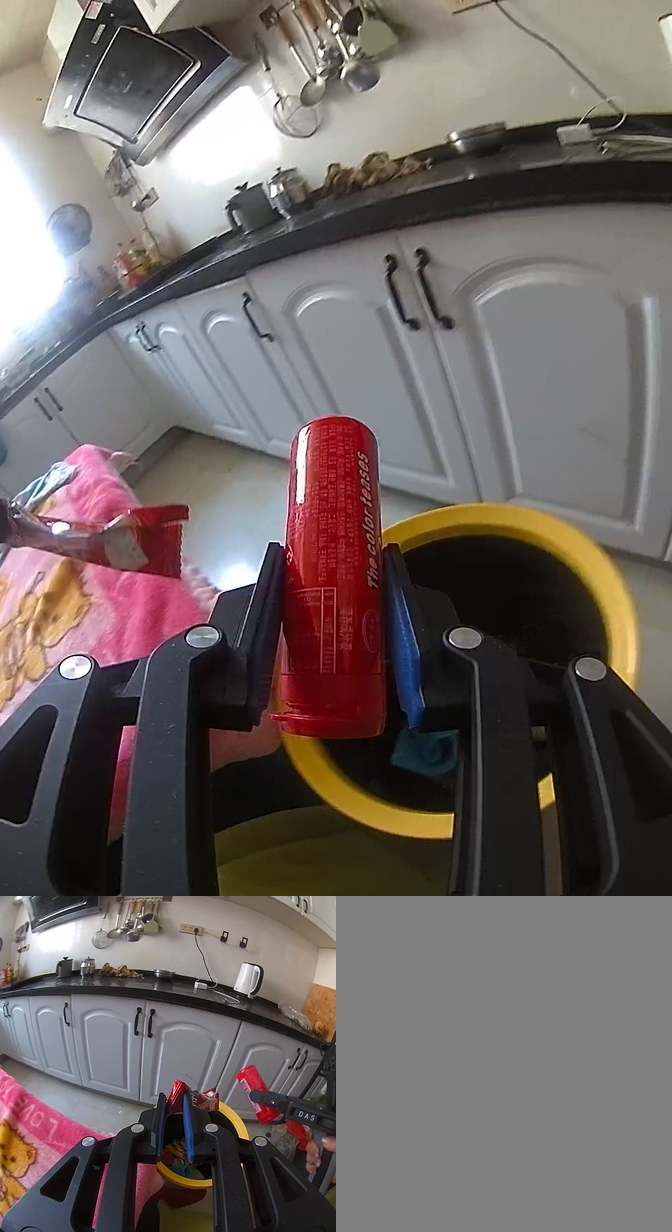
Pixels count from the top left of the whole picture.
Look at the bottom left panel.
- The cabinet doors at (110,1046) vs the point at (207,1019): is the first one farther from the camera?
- yes
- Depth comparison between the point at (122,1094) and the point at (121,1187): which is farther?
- the point at (122,1094)
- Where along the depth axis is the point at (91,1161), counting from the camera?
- 5.2 cm
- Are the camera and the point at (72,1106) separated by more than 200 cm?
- no
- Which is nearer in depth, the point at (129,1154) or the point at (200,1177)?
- the point at (129,1154)
